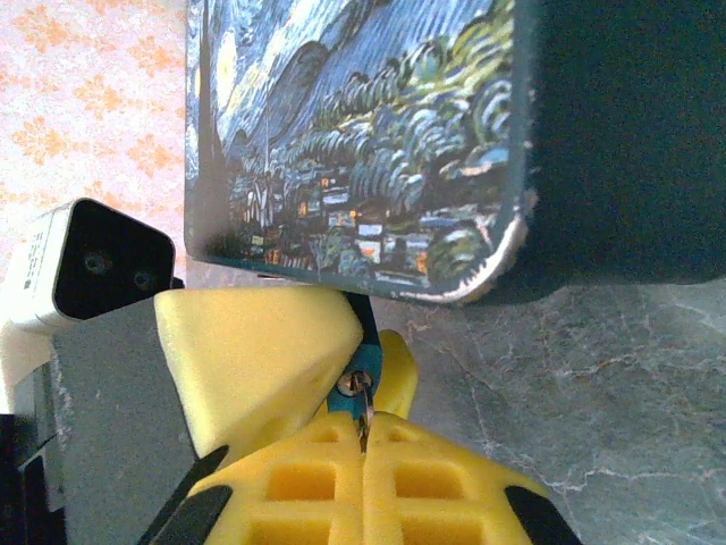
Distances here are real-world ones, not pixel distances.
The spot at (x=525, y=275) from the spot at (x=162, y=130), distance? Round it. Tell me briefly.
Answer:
Close to 27 inches.
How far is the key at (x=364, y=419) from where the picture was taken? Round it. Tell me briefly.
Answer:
That's 4 inches.
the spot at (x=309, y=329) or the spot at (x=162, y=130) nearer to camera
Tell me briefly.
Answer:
The closer one is the spot at (x=309, y=329).
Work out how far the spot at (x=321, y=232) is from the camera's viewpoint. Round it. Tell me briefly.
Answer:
Somewhere near 3 inches.
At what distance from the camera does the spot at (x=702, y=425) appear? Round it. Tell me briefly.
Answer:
Maybe 4 inches.
